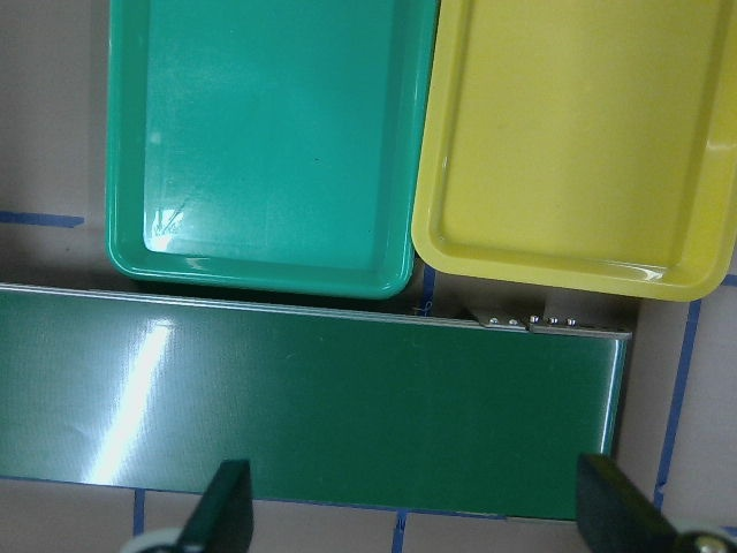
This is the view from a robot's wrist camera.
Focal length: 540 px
Query: Tell me the distance from the viewpoint to pixel [585, 444].
A: 0.42 meters
B: 0.29 meters
Result: A
Query: Along the viewing direction, how far away is pixel [478, 360]?
A: 0.78 meters
B: 0.21 meters
C: 0.11 meters
D: 0.41 meters
Result: D
Query: how far behind pixel [608, 334], depth-wise, is pixel [329, 506]?
A: 0.05 meters
B: 0.02 meters
C: 0.20 meters
D: 0.10 meters
Result: D
Query: what is distance of pixel [270, 453] to the camera
A: 0.10 meters
B: 0.16 meters
C: 0.26 meters
D: 0.42 meters
Result: D
